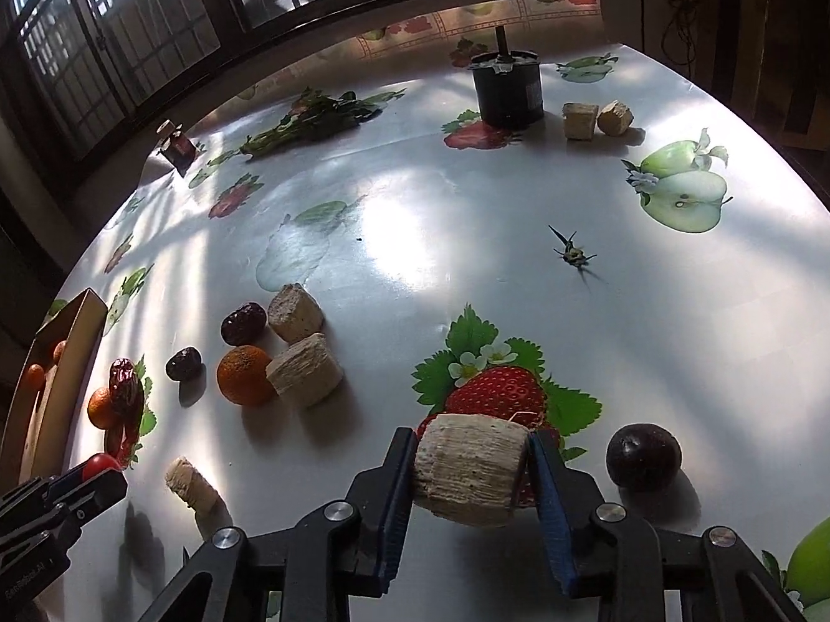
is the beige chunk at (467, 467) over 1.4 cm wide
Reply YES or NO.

YES.

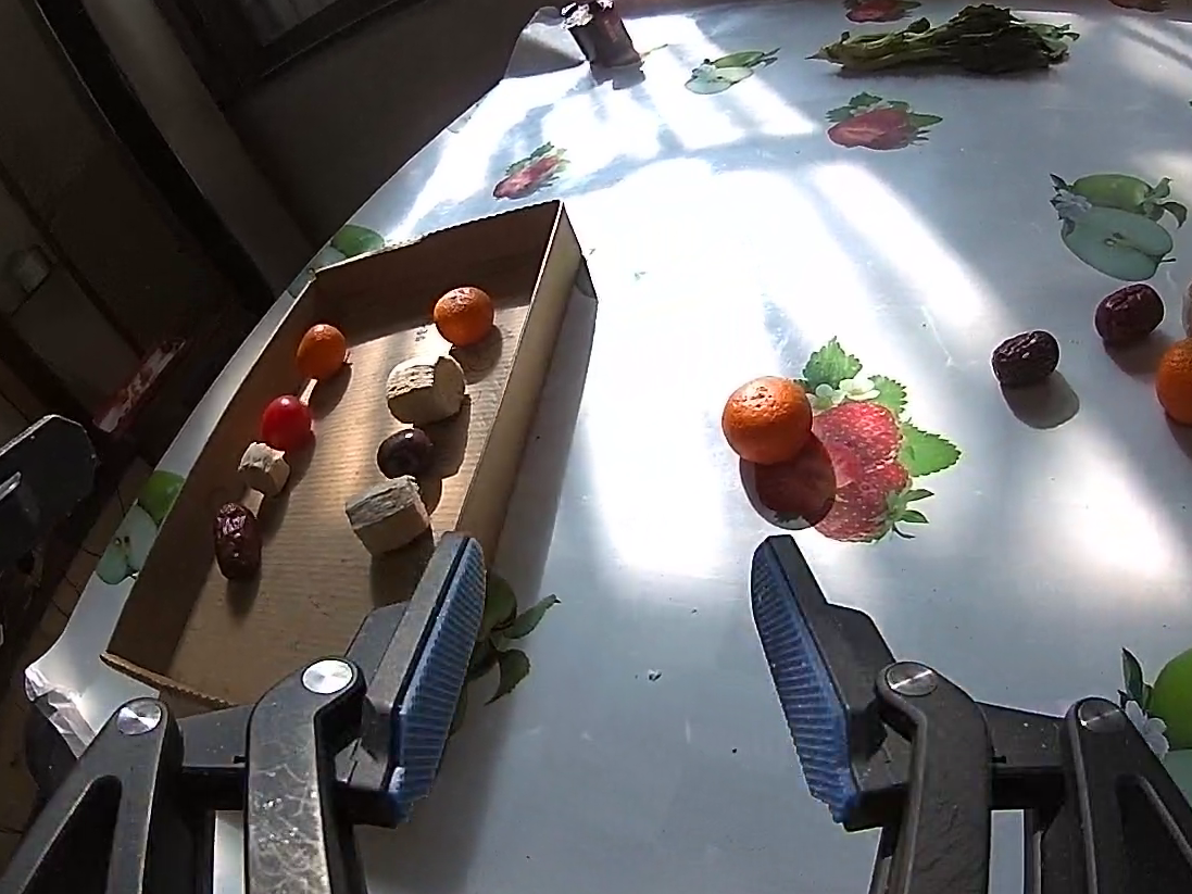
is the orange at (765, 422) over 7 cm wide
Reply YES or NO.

NO.

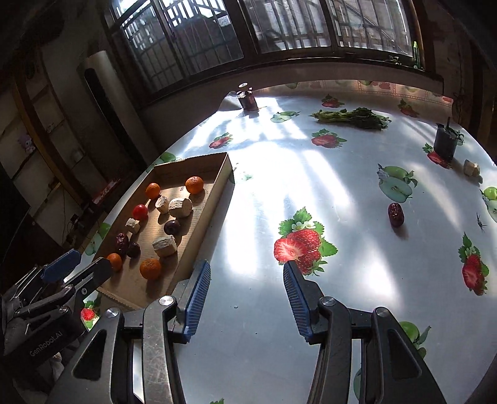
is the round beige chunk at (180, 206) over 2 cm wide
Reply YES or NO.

YES.

